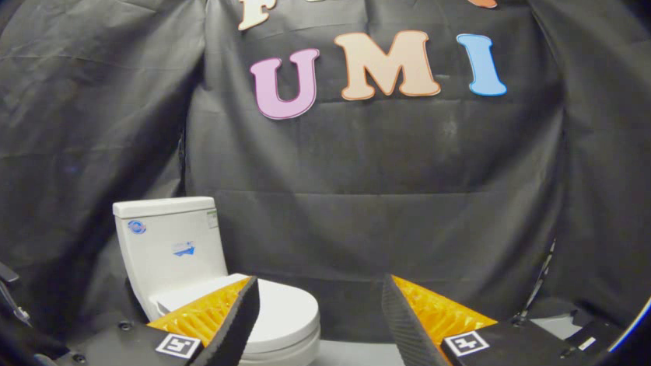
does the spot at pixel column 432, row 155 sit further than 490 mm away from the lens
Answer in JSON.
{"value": true}

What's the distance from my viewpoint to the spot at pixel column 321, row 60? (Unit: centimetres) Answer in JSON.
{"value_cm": 84.5}

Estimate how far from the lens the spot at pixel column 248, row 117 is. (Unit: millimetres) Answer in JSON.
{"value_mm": 967}

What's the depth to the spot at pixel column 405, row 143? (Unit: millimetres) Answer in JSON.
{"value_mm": 806}

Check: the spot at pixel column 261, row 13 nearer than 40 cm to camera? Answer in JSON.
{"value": false}

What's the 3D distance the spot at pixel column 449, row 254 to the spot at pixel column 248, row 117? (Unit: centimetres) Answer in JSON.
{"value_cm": 96.8}

